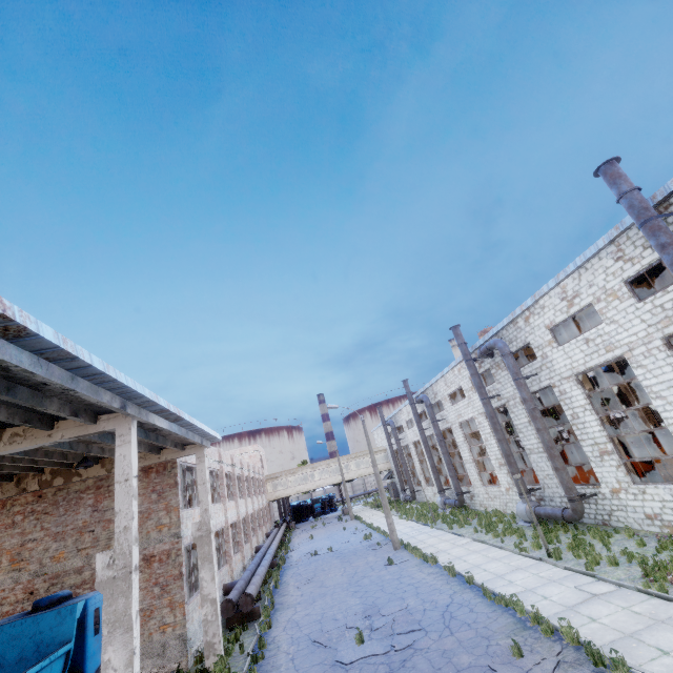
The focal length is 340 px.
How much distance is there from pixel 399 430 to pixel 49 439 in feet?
138

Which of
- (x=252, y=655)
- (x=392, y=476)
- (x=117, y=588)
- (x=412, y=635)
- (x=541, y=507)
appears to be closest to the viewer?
(x=117, y=588)

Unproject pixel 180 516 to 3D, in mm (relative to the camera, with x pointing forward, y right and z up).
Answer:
(14586, -6769, -7817)

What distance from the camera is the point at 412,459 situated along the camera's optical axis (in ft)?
148

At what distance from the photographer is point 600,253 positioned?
1410cm

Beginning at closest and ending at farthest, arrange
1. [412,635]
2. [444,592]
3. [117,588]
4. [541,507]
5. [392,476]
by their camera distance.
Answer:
[117,588] → [412,635] → [444,592] → [541,507] → [392,476]

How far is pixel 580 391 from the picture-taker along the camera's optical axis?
16281 millimetres

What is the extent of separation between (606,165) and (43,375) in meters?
17.3

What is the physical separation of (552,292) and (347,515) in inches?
1683

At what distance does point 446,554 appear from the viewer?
18312 mm

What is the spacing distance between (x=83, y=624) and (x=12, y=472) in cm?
802

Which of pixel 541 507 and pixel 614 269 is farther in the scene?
pixel 541 507

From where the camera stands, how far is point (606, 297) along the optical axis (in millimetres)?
14219

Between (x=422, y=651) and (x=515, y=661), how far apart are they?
271cm

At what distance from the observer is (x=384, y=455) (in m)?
55.4

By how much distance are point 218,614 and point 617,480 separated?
1787 centimetres

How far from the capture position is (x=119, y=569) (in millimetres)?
7430

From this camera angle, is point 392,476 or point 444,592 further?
point 392,476

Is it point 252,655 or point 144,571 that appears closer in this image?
point 252,655

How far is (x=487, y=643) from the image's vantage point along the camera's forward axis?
9.41 metres

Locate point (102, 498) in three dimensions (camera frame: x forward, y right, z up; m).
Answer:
(14.59, -10.14, -7.04)

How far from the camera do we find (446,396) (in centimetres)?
3008

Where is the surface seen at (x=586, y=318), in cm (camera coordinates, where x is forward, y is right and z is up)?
(2417, 1794, 132)
